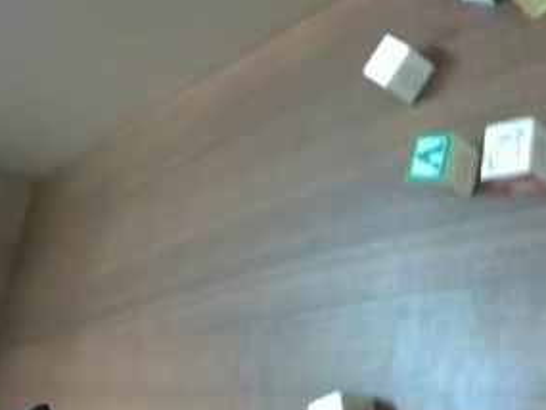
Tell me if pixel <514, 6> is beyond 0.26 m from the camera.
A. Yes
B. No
A
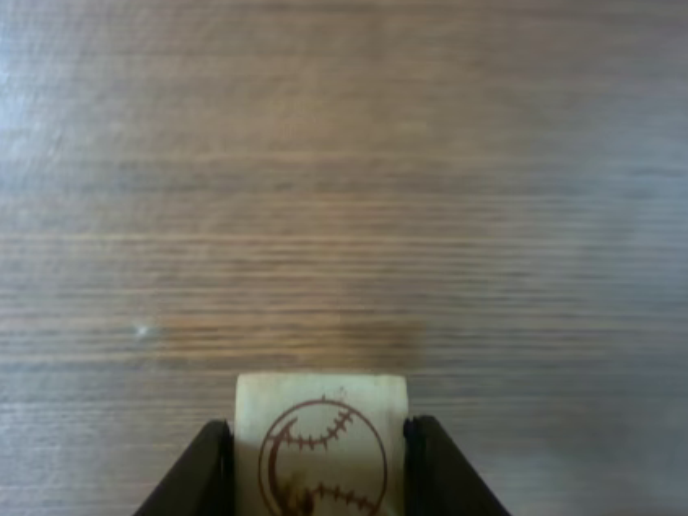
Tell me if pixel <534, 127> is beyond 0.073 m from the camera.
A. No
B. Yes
B
